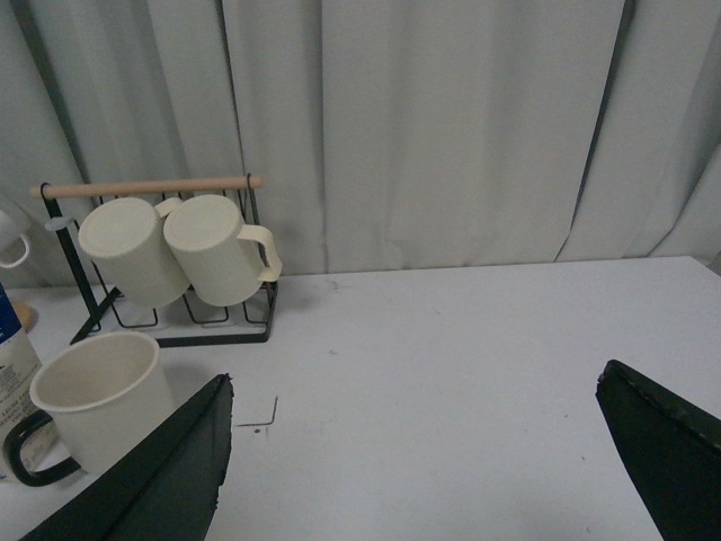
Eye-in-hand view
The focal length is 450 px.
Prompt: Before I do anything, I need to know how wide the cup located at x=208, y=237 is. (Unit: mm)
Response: around 83 mm

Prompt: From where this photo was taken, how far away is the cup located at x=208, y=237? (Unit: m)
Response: around 0.422 m

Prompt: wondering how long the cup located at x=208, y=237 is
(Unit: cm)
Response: around 11.7 cm

